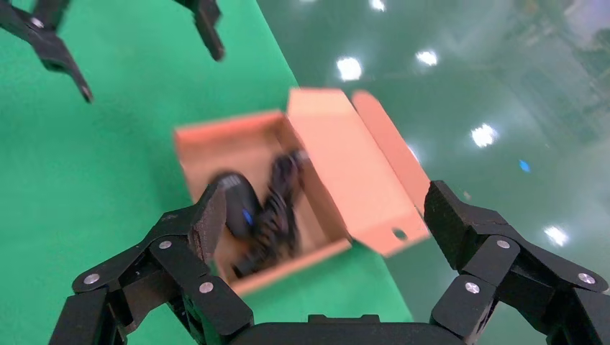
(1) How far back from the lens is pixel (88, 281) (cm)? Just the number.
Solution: 8.5
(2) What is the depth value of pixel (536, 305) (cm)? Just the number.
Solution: 9.4
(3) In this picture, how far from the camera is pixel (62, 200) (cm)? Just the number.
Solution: 37.9
